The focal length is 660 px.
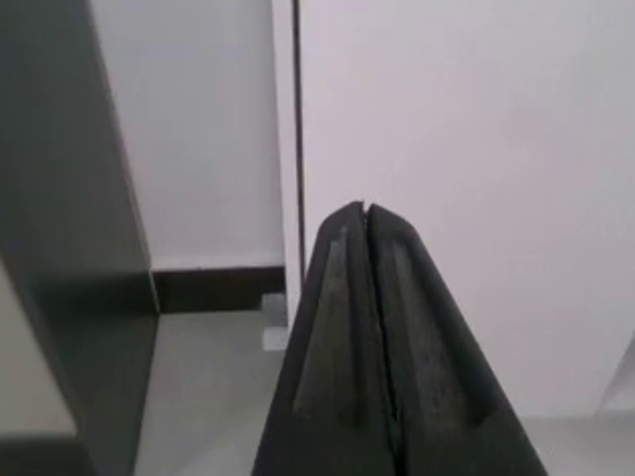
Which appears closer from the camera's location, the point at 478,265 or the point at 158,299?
the point at 478,265

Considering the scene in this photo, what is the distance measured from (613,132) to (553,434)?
16.29 inches

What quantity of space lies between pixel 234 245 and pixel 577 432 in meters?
0.429

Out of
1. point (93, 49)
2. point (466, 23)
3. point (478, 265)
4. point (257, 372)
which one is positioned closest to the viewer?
point (466, 23)

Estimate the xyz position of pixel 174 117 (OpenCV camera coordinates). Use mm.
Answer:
(-145, -121, 671)

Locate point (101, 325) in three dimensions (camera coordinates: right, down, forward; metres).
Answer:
(-0.197, 0.080, 0.598)

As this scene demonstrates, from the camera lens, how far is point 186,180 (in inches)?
28.40

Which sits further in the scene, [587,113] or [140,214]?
[140,214]

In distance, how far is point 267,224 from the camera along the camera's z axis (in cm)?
76.4

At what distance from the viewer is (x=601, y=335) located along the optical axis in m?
0.496

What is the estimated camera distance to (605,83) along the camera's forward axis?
356mm

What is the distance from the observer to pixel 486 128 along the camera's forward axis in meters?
0.371

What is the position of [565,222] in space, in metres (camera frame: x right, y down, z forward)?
(0.157, -0.009, 0.420)

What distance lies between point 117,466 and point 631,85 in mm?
545

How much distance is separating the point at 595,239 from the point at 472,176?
104mm

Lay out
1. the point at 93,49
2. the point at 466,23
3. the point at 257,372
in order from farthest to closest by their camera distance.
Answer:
the point at 257,372
the point at 93,49
the point at 466,23

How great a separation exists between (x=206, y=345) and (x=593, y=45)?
1.903 feet

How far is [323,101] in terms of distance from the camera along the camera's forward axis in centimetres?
35.7

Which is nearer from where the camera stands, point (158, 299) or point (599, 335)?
point (599, 335)

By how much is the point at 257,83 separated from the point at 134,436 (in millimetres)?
385

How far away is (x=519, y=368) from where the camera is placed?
0.518 metres

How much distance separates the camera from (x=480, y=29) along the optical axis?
0.334 meters

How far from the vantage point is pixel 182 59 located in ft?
2.071
